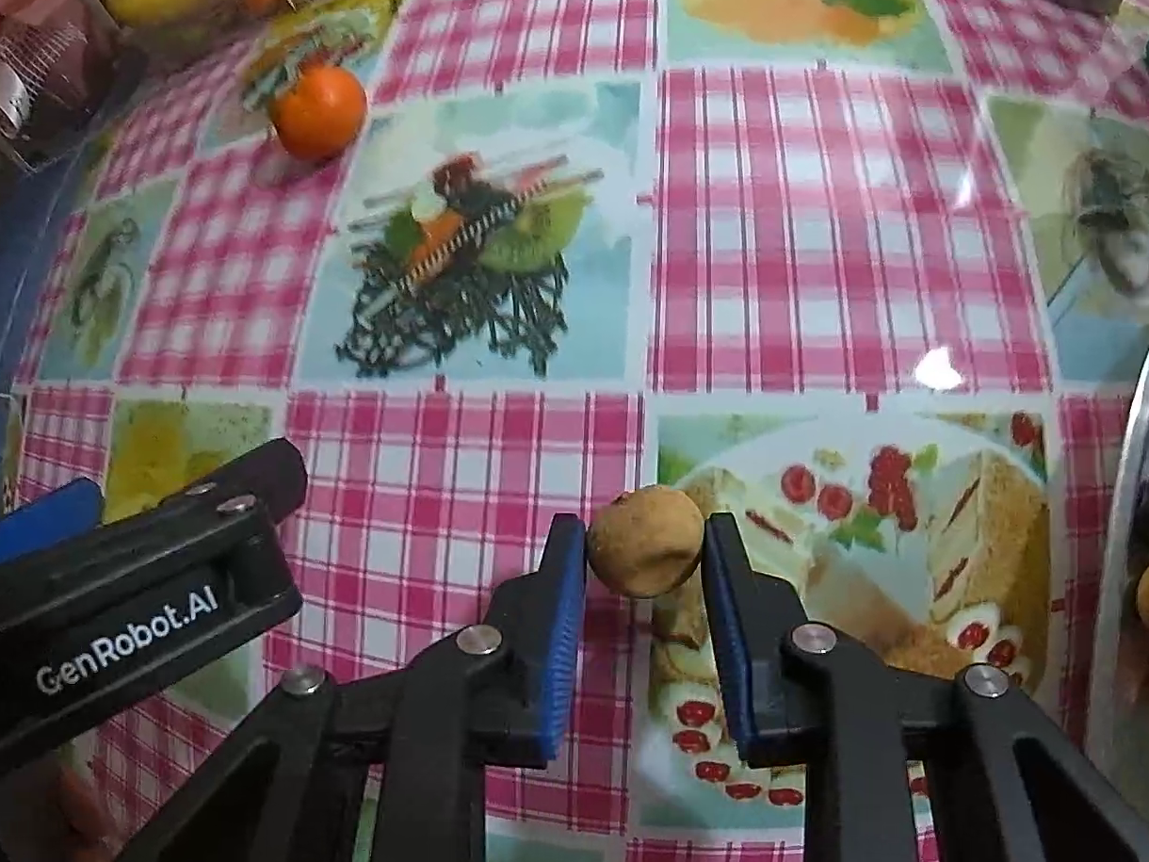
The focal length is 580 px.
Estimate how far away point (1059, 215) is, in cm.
15.6
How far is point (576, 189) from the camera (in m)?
0.179
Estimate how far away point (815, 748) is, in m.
0.063
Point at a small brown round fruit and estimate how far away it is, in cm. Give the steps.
Position in the image: (647, 536)
Edge pixels: (618, 498), (676, 586)
Span in the image = √((676 − 618)² + (586 − 498)²) = 105 px
Physical span ≈ 2.2 cm
Distance = focal length × physical span ÷ span in the image = 580 × 2.2 ÷ 105 = 12.2 cm
